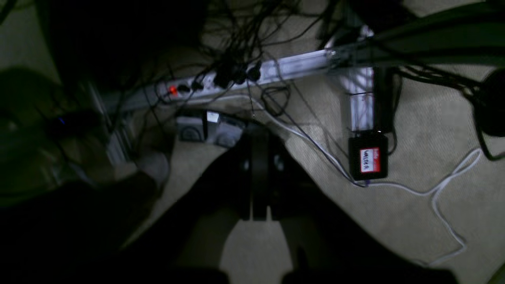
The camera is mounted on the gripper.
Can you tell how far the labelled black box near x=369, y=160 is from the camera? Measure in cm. Approximately 61.6cm
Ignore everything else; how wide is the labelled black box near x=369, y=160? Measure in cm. Approximately 10.6cm
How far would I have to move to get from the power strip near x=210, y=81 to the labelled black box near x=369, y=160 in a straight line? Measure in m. Approximately 0.504m
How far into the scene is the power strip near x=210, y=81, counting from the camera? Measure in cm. Approximately 58.8cm
